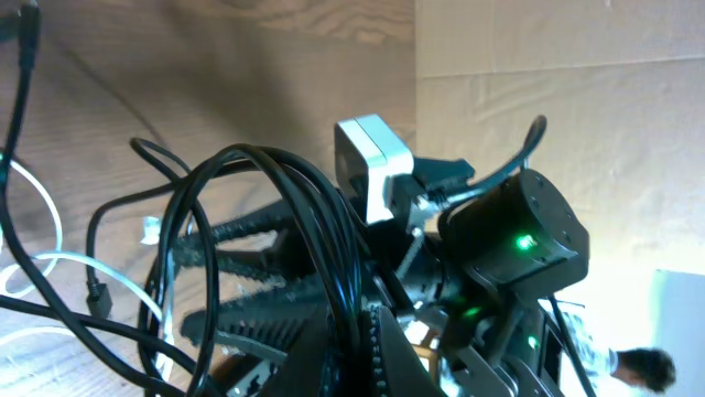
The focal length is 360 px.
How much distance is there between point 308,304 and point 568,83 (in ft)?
2.496

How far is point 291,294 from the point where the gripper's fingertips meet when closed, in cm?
7.4

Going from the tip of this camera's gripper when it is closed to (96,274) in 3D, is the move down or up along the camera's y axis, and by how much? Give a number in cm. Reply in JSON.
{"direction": "down", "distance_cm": 2.7}

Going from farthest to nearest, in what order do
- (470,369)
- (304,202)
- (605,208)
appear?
(605,208), (470,369), (304,202)

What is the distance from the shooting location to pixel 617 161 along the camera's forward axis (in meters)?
0.708

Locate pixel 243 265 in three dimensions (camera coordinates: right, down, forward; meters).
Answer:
(-0.065, 0.039, 0.211)

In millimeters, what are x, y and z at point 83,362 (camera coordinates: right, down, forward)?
(-220, 132, 286)

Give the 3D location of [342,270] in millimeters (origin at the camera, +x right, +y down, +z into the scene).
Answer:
(-3, 18, 91)

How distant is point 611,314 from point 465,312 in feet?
2.513

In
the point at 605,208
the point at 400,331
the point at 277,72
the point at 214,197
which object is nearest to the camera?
the point at 400,331

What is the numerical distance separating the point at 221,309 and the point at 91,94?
8.82 inches

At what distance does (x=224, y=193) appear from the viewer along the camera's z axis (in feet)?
1.285

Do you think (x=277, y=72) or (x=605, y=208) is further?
(x=605, y=208)

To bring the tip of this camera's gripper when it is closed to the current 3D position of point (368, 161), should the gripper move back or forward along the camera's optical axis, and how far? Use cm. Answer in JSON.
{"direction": "forward", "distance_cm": 6.0}

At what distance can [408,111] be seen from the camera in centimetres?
81.8

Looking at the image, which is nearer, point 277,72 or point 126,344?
point 126,344

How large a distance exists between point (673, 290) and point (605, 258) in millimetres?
134

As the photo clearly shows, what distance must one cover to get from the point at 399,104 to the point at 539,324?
0.599m

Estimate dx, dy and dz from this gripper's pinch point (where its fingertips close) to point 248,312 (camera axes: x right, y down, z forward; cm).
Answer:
(-4.6, 1.6, 6.2)

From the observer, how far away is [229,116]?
1.269 ft

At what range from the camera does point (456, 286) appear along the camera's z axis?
0.778ft

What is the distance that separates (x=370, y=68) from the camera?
647mm

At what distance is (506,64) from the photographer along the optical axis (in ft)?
2.462

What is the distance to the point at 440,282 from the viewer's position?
229 millimetres

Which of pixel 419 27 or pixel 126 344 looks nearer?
pixel 126 344

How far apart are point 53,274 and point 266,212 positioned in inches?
7.52

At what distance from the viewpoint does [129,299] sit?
0.313 metres
